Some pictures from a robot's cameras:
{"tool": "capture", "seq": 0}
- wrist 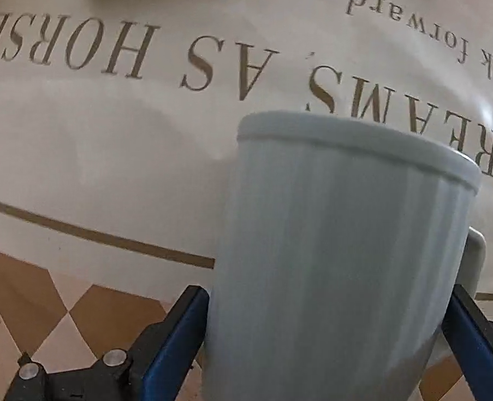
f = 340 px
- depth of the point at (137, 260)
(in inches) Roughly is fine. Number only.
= 6
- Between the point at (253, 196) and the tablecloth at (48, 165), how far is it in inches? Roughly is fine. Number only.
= 5
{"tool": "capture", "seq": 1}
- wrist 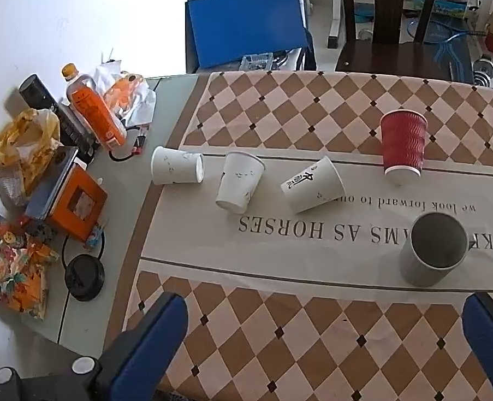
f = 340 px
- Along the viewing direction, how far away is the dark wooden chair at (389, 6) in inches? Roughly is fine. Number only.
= 44
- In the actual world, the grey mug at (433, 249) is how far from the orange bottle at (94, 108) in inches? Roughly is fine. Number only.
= 27
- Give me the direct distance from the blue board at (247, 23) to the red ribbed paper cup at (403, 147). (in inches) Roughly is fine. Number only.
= 38
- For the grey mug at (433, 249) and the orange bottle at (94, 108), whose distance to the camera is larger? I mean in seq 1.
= orange bottle
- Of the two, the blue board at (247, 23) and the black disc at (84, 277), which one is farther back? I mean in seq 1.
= blue board
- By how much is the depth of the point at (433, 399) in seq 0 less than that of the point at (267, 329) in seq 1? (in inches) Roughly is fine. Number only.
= 13
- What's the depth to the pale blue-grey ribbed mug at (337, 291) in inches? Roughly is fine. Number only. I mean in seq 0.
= 3
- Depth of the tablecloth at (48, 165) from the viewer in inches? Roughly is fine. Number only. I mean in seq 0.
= 6
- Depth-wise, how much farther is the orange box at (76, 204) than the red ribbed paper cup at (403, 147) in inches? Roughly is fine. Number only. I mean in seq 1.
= 4
